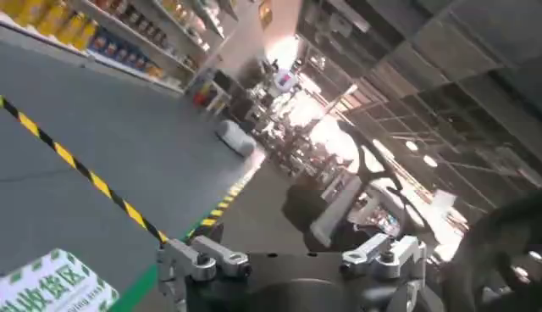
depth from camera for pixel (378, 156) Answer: Roughly 70.4 cm.
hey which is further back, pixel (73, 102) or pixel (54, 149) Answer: pixel (73, 102)
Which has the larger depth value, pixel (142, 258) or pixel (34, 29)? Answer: Farther: pixel (34, 29)
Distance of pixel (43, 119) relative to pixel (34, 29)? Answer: 91.8 cm
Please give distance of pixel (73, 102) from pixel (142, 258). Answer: approx 115.2 cm
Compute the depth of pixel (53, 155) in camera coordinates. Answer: Approximately 109.2 cm.
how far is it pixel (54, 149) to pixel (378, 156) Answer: It's about 122.3 cm.
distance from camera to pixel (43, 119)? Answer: It's 123.4 cm away.
